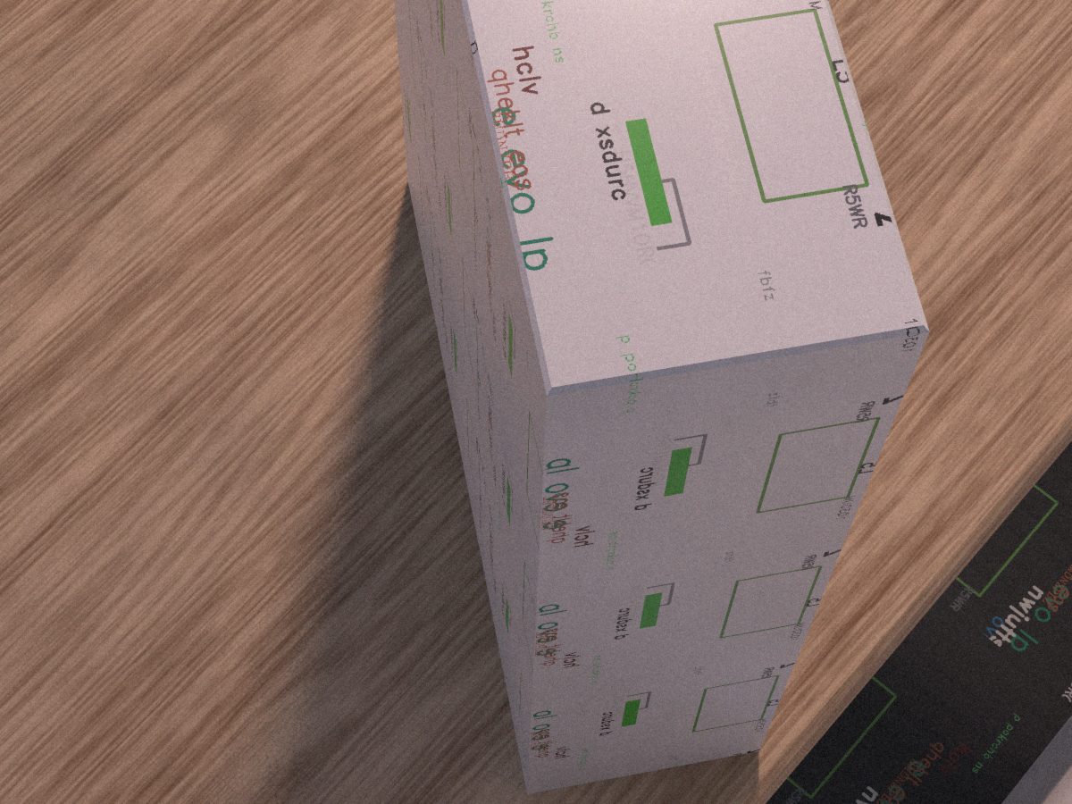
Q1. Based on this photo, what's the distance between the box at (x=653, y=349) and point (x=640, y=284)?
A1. 0.4 in

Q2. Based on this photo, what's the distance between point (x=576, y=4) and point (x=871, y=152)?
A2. 1.9 in

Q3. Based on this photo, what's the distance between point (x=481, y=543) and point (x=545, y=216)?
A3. 7.8 in

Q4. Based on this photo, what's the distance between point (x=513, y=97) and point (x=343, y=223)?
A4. 9.3 in

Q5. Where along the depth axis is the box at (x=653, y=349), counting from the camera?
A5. 11.3 in

